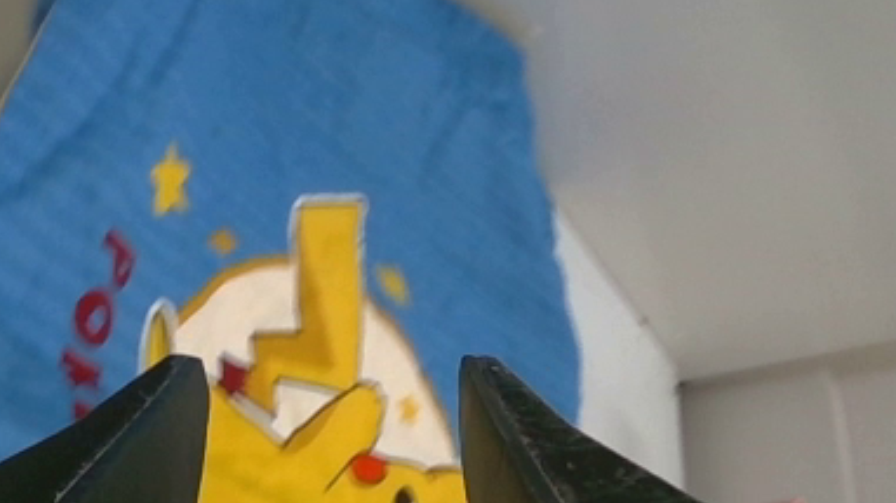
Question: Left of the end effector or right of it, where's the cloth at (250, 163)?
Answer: left

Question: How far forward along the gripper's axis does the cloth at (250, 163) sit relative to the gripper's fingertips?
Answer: 20.8 cm

